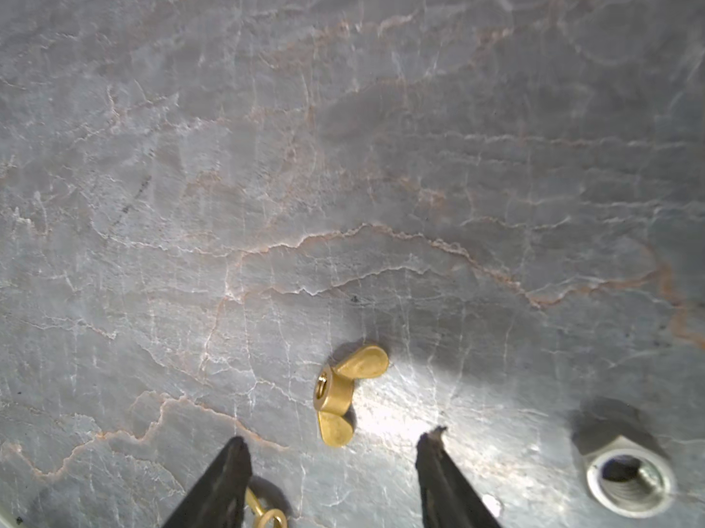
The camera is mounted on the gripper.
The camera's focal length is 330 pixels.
Input: Would telling the robot to swing its gripper leftward in the camera frame send it away from it or toward it, with respect to the silver nut at x=630, y=472?
(1) away from it
(2) toward it
Output: 1
Input: Of the brass wing nut at x=367, y=364 or the silver nut at x=630, y=472, which would a right-moving sweep hit last?
(1) the brass wing nut
(2) the silver nut
Output: 2
